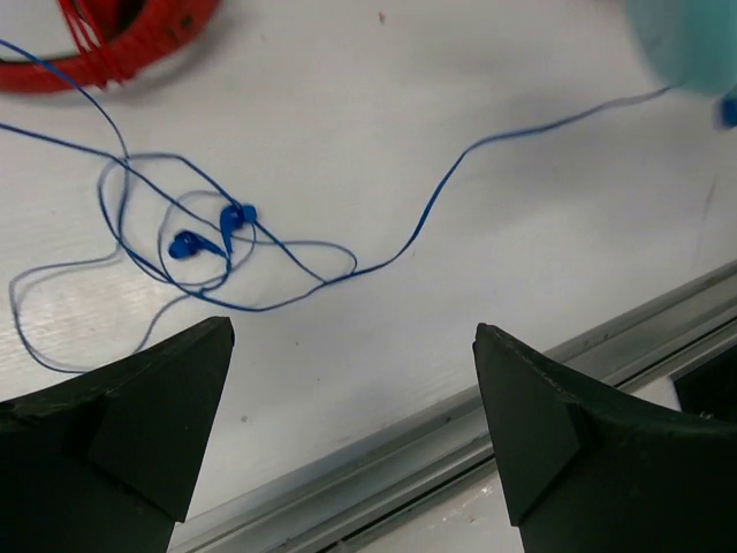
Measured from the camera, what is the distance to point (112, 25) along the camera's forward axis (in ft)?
0.75

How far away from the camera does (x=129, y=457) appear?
3.52 inches

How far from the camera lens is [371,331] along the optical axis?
1.043 feet

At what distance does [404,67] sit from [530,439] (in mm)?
305

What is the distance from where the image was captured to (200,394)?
0.13 m

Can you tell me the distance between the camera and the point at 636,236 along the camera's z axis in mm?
399

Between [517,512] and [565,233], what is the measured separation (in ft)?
1.02

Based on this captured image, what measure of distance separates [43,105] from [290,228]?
6.25 inches

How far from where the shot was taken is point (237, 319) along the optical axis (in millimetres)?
290

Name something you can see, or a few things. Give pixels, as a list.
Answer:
- thin blue cable (461,156)

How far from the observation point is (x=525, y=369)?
0.334 feet

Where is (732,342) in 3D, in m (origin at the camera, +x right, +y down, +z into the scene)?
(0.346, 0.059, 0.425)

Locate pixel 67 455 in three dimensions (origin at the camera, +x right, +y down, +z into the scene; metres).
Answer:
(-0.048, 0.028, 0.071)

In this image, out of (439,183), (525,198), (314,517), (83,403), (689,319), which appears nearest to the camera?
(83,403)

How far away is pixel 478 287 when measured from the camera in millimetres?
346

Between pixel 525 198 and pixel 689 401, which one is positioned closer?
pixel 525 198

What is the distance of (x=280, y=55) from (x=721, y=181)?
428mm

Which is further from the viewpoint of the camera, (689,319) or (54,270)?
(689,319)
